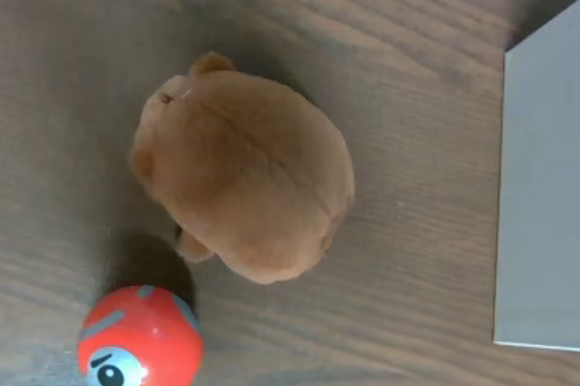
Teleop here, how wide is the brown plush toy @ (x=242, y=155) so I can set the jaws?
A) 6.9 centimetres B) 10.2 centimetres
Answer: B
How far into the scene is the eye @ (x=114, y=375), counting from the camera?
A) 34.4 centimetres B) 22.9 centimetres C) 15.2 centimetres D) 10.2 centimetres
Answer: B
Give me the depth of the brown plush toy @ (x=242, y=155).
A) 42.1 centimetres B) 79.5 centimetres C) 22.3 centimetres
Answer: C
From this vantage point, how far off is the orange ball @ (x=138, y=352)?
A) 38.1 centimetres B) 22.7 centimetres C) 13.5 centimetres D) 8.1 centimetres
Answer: B
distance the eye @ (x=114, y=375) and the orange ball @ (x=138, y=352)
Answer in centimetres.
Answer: 1.5 centimetres
